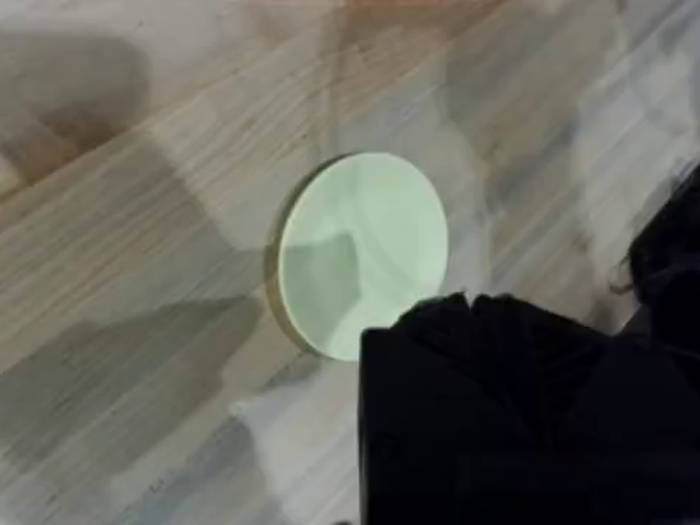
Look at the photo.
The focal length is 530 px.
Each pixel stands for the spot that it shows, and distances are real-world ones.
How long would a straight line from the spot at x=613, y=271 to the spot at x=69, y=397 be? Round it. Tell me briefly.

Around 43 cm.

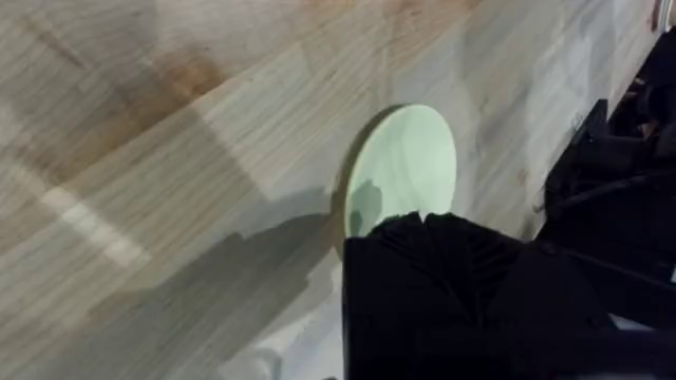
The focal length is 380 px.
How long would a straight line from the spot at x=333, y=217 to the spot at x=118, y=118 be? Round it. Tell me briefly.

Around 12 cm.

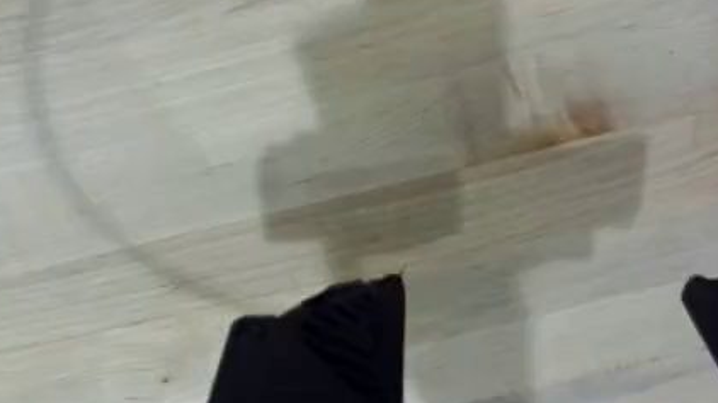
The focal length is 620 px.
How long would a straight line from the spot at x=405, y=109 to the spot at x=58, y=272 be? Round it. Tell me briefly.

Around 18 cm.

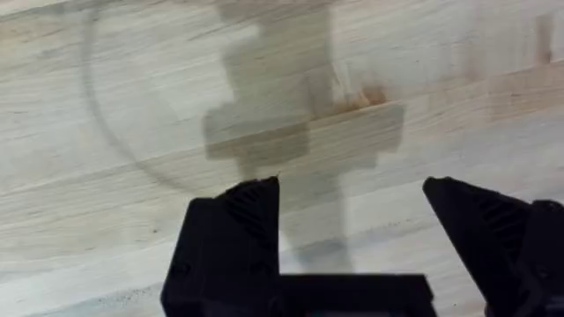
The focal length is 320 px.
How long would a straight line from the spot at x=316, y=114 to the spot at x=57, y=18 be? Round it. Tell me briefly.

Around 22 cm.

